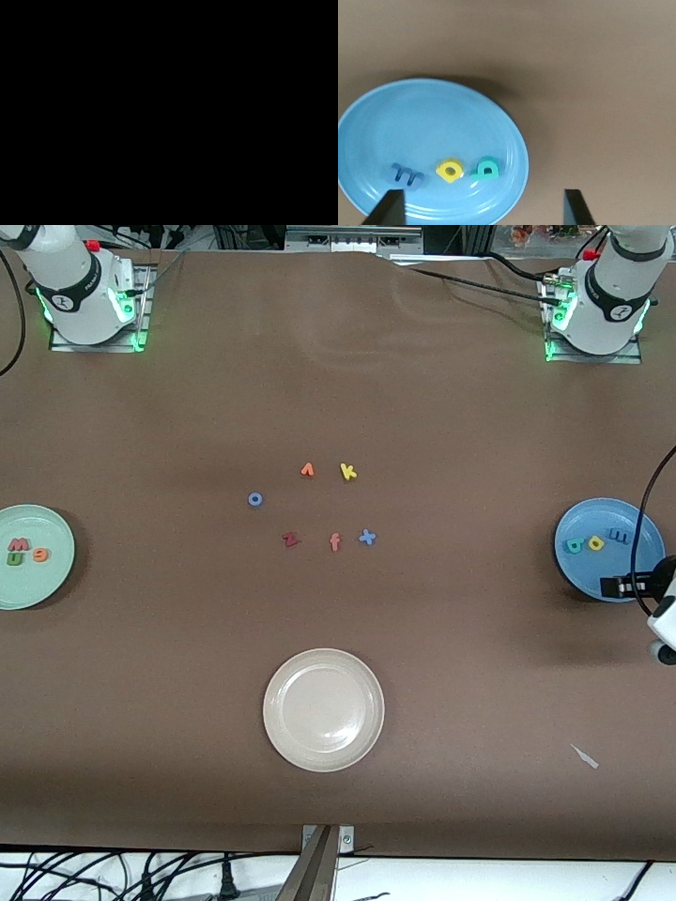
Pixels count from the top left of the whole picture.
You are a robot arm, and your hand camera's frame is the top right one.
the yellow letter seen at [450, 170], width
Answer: About 0.025 meters, judging by the image.
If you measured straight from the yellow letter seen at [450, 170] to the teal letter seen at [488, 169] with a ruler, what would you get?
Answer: 0.040 meters or so.
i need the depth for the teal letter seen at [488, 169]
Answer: The teal letter seen at [488, 169] sits about 0.373 meters away.
